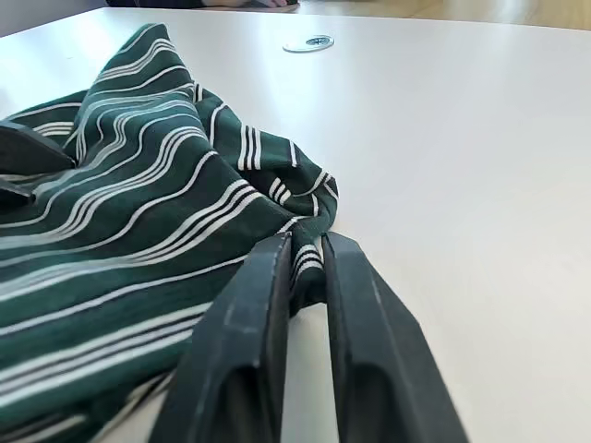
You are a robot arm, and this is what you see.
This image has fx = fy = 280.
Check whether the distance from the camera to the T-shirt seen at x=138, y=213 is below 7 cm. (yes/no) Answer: No.
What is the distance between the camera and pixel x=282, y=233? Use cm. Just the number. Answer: 9.3
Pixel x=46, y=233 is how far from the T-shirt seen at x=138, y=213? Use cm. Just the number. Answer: 5.4
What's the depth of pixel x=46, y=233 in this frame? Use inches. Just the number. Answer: 5.6
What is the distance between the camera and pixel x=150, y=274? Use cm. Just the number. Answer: 11.7
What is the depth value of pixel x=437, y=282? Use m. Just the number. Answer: 0.111
